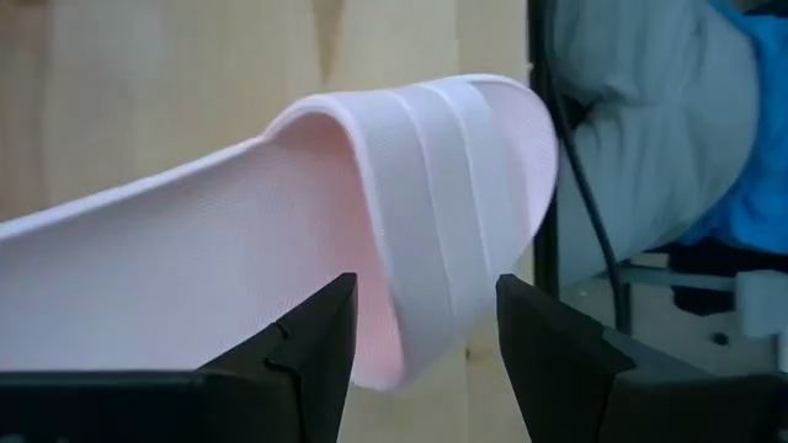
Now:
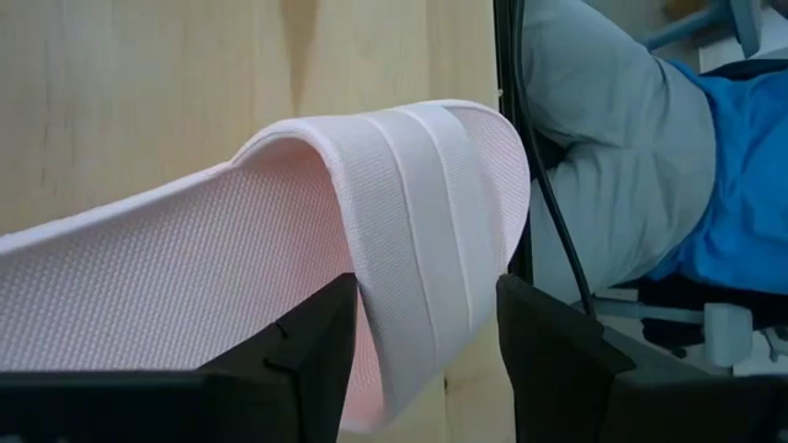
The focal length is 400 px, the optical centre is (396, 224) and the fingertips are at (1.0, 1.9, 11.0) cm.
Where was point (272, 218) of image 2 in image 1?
[301, 191]
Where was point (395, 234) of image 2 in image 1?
[417, 212]
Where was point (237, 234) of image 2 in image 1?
[266, 207]
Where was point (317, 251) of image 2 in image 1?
[344, 224]
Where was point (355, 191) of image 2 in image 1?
[378, 170]
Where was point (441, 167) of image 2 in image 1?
[464, 146]
